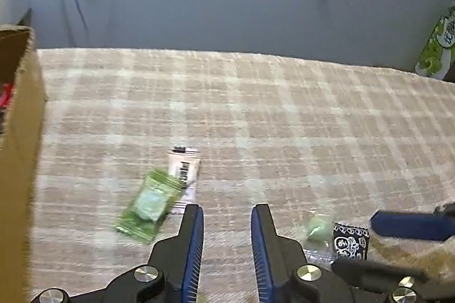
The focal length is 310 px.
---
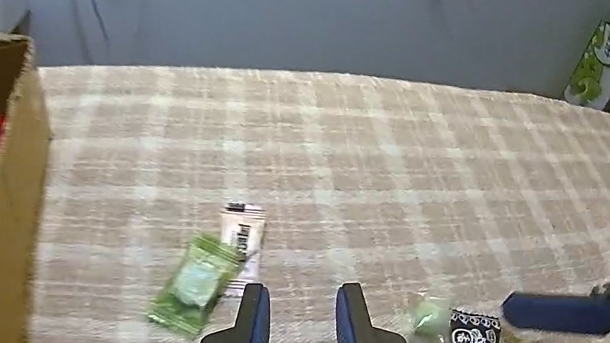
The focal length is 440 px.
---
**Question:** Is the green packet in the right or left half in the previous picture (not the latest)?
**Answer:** left

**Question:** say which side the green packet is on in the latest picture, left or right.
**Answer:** left

